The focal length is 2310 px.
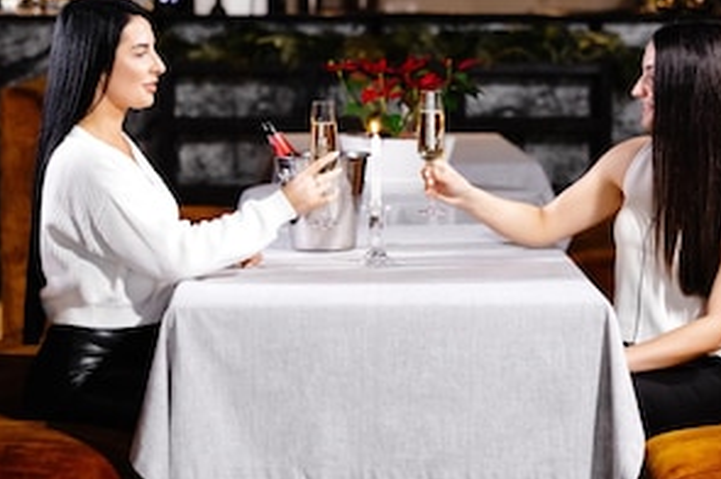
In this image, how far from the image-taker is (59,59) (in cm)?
426

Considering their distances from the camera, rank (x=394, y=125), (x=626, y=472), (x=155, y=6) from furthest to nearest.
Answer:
(x=155, y=6), (x=394, y=125), (x=626, y=472)

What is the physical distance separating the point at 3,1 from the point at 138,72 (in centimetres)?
677

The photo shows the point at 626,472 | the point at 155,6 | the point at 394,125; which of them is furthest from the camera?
the point at 155,6

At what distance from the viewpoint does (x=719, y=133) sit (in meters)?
4.28

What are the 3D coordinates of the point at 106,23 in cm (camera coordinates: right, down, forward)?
(-47, -40, 426)

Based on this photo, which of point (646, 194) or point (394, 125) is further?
point (394, 125)

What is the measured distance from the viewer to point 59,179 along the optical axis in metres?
4.14

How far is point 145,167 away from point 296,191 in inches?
13.3

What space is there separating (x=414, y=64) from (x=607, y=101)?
15.1 ft

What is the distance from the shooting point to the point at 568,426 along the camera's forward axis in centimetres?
391

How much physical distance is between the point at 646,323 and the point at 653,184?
263 mm

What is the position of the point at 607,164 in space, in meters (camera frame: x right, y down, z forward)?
(0.50, -0.15, 4.63)

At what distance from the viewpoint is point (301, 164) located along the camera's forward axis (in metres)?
4.39

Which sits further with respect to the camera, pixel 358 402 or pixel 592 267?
pixel 592 267

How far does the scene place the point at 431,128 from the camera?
428 cm

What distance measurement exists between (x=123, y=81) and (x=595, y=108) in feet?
18.2

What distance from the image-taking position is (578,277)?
4.07 m

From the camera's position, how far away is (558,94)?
31.7ft

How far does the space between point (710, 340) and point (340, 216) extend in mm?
739

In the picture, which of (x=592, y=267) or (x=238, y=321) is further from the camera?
(x=592, y=267)

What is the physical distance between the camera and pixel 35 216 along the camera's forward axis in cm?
419

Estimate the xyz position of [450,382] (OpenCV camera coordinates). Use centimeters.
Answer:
(15, 24, 390)
